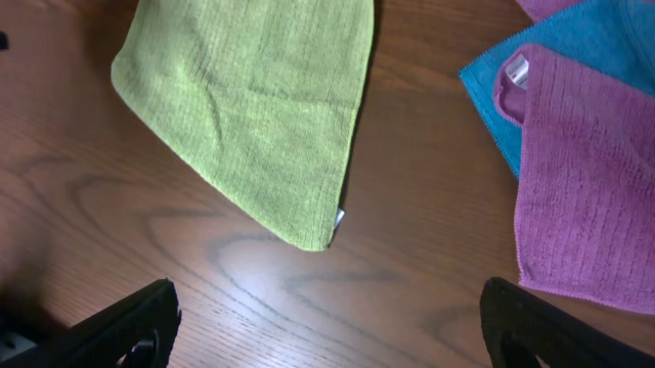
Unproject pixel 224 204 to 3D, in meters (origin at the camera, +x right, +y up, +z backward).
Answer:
(-0.108, -0.024, -0.361)

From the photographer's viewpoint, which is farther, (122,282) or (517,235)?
(122,282)

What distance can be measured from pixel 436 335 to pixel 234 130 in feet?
0.940

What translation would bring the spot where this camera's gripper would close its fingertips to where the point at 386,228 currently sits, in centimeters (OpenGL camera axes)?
(6.0, -1.0, -22.6)

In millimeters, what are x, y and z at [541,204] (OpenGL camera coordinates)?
(184, -19, -279)

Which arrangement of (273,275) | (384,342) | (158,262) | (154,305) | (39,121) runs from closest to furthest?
(154,305), (384,342), (273,275), (158,262), (39,121)

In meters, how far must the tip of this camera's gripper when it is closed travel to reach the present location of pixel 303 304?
0.253

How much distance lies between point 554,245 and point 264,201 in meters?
0.267

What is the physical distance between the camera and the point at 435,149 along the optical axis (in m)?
0.318

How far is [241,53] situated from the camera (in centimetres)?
37.0

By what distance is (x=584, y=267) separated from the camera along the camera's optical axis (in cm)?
27.3

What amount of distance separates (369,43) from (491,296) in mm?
301

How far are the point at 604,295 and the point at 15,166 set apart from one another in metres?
0.663

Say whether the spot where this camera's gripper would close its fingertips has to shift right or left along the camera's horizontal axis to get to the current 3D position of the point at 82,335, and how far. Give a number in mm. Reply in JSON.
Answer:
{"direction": "left", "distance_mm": 46}

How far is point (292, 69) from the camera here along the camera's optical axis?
35.5cm

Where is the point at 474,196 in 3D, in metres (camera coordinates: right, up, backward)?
(0.138, -0.013, -0.306)

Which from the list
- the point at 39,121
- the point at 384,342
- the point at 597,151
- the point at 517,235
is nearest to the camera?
the point at 597,151

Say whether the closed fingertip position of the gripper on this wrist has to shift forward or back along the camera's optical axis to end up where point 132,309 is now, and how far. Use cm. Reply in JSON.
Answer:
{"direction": "back", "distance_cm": 2.0}

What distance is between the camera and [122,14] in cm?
41.6

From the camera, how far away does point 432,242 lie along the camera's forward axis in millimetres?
311

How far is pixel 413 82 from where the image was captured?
0.328 m

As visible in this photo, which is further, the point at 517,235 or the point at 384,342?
the point at 384,342

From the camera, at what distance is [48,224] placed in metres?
0.412

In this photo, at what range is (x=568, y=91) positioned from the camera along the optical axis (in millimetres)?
259

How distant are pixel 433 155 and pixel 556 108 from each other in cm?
10.3

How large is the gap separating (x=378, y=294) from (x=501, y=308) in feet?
0.800
